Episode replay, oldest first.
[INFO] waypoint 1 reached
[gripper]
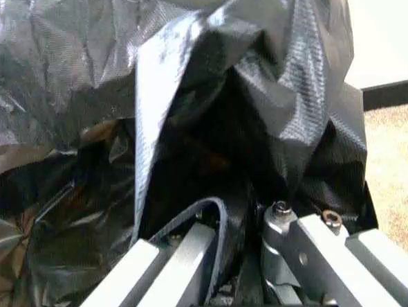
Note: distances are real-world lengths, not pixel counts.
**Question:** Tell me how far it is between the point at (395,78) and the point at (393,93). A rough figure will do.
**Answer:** 3 cm

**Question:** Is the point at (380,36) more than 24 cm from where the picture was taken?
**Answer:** Yep

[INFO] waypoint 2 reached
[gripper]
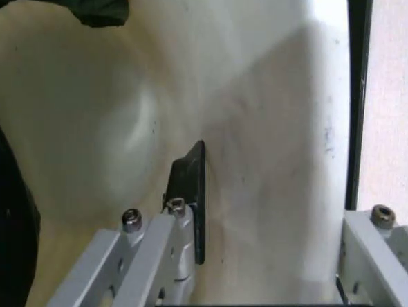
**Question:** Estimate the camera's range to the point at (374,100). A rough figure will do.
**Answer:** 32 cm

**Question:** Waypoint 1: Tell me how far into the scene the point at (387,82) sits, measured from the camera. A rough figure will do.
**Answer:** 55 cm

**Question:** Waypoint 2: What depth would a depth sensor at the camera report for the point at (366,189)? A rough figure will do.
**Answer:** 33 cm

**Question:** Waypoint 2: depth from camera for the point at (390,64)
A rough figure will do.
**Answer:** 30 cm

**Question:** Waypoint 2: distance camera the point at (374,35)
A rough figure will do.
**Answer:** 32 cm

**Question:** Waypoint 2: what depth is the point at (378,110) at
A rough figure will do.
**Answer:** 32 cm

